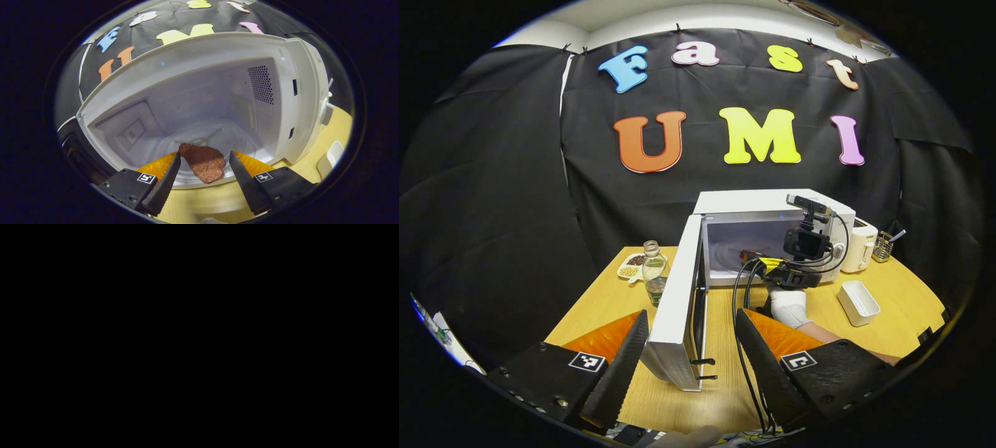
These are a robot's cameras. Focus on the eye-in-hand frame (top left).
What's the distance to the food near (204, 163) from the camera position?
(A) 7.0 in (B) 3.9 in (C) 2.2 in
(A) 7.0 in
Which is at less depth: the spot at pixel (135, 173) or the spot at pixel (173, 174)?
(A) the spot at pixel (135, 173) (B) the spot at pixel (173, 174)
(A) the spot at pixel (135, 173)
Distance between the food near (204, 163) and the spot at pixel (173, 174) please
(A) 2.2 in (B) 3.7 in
(B) 3.7 in
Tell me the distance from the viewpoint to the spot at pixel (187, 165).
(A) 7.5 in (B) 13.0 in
(A) 7.5 in
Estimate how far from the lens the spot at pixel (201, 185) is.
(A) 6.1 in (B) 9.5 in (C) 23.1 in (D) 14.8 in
(A) 6.1 in
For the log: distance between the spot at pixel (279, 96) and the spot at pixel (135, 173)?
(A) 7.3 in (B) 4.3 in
(A) 7.3 in
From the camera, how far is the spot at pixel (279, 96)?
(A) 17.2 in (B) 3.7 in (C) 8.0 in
(B) 3.7 in
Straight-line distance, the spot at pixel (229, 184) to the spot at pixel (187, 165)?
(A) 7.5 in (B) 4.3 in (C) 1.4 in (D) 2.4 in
(B) 4.3 in
